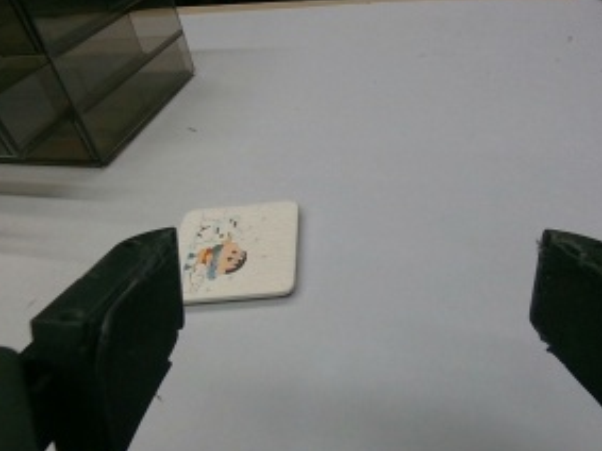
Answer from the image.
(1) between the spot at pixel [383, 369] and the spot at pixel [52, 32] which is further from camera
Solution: spot at pixel [52, 32]
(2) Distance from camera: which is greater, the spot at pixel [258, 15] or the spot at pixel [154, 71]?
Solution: spot at pixel [258, 15]
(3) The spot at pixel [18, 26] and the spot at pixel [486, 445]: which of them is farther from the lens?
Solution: spot at pixel [18, 26]
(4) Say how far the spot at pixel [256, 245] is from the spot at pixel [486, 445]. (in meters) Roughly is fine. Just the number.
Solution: 0.12
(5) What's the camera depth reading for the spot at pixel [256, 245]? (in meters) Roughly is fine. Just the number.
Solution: 0.21
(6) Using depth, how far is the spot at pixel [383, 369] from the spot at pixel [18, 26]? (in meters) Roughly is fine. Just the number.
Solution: 0.24
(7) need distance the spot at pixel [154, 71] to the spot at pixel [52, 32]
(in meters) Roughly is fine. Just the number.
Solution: 0.09
